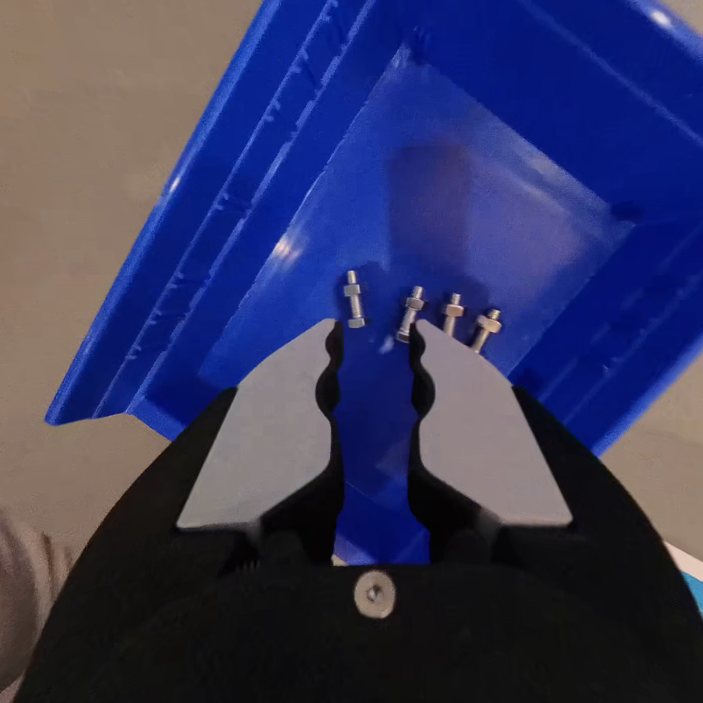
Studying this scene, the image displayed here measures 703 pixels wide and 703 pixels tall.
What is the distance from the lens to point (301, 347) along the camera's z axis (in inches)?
4.47

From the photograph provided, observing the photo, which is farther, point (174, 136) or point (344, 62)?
point (174, 136)

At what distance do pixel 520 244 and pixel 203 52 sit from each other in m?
0.24

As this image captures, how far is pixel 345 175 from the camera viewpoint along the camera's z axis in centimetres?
23.3

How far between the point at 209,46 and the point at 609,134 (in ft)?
0.80

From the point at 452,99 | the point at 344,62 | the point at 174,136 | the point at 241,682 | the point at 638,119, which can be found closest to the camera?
the point at 241,682

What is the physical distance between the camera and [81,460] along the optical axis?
321mm

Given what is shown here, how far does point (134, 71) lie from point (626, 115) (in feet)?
0.96

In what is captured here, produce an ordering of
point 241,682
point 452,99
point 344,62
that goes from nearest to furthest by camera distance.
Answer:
1. point 241,682
2. point 344,62
3. point 452,99

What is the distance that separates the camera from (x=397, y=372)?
0.841ft

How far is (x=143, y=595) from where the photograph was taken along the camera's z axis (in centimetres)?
5.7

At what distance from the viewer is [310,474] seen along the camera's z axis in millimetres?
73

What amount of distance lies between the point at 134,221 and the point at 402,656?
0.30 meters

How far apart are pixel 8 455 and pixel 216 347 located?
216 millimetres

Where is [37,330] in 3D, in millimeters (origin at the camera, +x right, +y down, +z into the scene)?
(-242, -17, 301)

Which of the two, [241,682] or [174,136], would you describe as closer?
[241,682]

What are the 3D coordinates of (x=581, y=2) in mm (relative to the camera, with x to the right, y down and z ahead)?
(84, -128, 121)

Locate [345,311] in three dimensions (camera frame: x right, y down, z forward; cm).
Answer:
(-0.2, -2.9, 25.4)

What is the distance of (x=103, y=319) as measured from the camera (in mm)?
171

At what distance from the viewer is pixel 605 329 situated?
178 millimetres

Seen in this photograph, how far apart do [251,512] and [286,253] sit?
21.1 cm

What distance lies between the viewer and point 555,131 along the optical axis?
7.32 inches
